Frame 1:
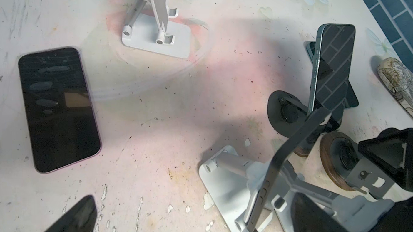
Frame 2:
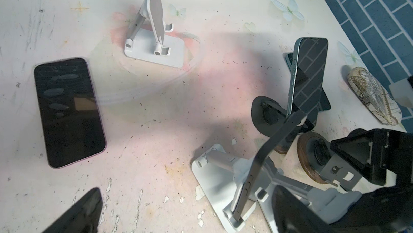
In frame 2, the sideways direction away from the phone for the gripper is right.
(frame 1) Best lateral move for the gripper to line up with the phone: left.
